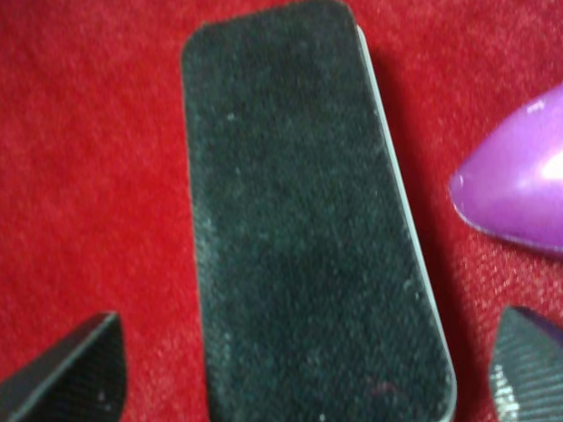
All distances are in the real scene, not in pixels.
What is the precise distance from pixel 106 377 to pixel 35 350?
4.11 inches

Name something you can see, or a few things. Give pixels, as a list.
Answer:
- eggplant [524, 188]
- eraser [308, 220]

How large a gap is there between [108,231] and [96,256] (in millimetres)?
11

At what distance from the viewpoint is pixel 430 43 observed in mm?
233

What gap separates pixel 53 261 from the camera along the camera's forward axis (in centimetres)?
20.8

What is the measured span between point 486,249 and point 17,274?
16.8 centimetres

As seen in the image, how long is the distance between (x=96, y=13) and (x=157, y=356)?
0.618 ft

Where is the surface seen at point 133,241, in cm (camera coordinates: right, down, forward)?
(-5.5, 1.1, 20.6)

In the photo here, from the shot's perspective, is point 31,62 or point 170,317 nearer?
point 170,317

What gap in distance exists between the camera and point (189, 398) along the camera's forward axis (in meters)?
0.173

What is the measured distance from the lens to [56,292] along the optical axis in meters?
0.201

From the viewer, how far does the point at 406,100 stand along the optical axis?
219 millimetres

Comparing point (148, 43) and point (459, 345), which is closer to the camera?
point (459, 345)

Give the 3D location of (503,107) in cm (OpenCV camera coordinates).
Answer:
(8.4, -3.9, 21.0)

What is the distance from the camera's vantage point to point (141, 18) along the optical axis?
0.276m

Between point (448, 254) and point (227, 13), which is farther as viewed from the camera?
point (227, 13)

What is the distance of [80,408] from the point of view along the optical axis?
3.56 inches

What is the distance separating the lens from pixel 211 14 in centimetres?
26.9
